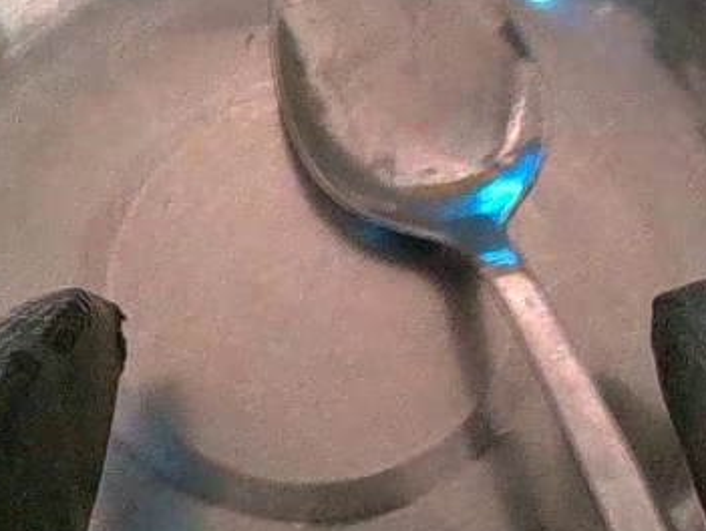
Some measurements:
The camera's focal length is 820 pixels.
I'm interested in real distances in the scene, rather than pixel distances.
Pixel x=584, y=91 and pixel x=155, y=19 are 8 centimetres apart.
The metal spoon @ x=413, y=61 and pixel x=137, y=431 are 7 centimetres apart.
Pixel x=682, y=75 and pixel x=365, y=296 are 6 centimetres apart.
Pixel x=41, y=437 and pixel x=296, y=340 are 5 centimetres apart.
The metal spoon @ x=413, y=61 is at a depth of 13 centimetres.
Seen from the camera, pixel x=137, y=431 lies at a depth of 11 centimetres.
